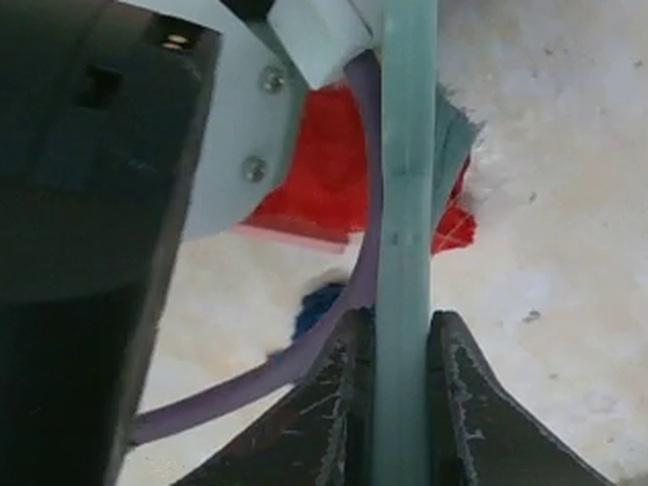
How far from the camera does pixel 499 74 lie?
0.892ft

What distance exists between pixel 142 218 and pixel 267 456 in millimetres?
29

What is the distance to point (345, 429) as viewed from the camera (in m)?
0.10

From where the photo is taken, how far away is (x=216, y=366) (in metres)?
0.33

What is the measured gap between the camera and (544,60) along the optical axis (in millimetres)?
269

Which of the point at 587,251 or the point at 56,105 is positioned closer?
the point at 56,105

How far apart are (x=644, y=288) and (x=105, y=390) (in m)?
0.26

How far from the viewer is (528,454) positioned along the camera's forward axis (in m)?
0.09

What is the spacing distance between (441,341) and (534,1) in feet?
0.55

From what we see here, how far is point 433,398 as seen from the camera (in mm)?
110

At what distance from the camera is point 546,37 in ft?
0.87

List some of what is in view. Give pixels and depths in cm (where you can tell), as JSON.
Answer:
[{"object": "red scrap", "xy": [331, 167], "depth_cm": 26.2}, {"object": "thin grey-green brush", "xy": [407, 83]}]

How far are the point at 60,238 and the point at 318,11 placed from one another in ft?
0.34

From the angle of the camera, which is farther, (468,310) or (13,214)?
(468,310)

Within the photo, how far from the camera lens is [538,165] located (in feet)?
0.93

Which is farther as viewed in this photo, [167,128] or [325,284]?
[325,284]

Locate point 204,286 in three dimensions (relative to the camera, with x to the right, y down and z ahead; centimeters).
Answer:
(-4.0, 1.5, 31.4)

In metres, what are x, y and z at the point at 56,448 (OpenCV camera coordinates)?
(-0.020, 0.015, 0.070)
